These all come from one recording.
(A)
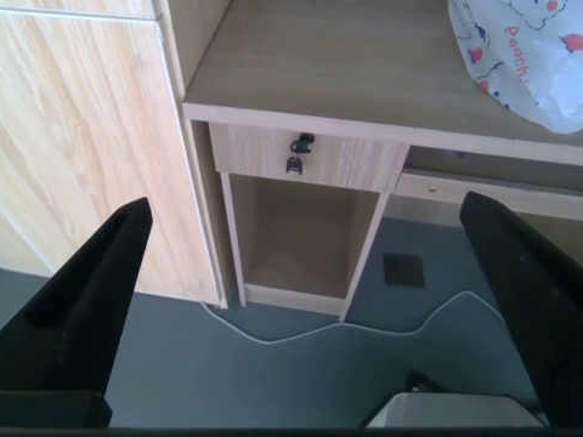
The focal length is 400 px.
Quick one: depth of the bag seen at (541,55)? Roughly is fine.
52 centimeters.
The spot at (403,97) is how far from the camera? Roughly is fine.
61 centimeters.
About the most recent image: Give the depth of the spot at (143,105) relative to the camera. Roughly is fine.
56 centimeters.
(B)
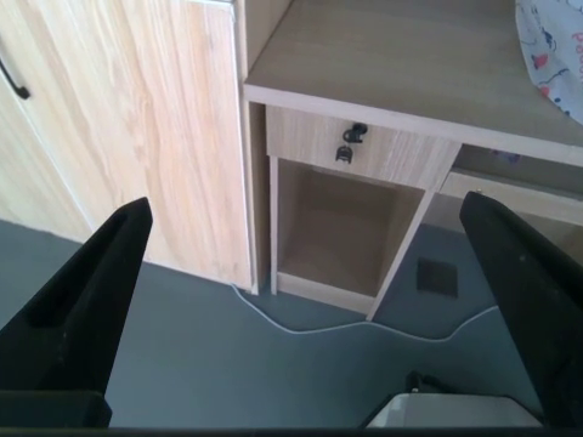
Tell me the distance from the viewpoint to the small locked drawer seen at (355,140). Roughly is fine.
63 centimeters.
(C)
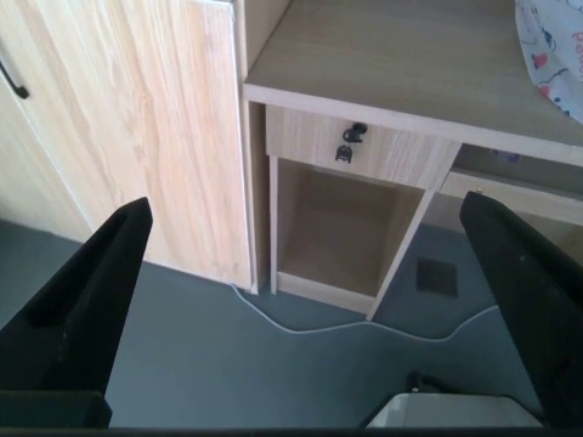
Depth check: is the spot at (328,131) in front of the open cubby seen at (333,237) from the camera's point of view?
Yes.
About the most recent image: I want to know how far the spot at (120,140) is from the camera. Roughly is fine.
74 centimeters.
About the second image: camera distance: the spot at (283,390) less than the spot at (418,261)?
Yes.
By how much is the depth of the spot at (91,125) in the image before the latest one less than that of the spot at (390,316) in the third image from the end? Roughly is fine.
43 centimeters.
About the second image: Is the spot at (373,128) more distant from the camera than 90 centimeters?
No.
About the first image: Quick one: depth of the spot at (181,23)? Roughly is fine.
51 centimeters.
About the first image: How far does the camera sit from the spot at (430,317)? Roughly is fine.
117 centimeters.
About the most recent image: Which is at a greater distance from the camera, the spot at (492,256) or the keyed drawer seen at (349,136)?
The keyed drawer seen at (349,136).
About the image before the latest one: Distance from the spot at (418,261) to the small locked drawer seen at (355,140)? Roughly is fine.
76 centimeters.
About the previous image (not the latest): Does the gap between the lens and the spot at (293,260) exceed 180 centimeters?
No.
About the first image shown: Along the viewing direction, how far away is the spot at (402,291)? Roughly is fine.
121 centimeters.
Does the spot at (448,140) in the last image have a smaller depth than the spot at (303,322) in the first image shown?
Yes.
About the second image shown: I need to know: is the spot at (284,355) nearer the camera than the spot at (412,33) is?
No.
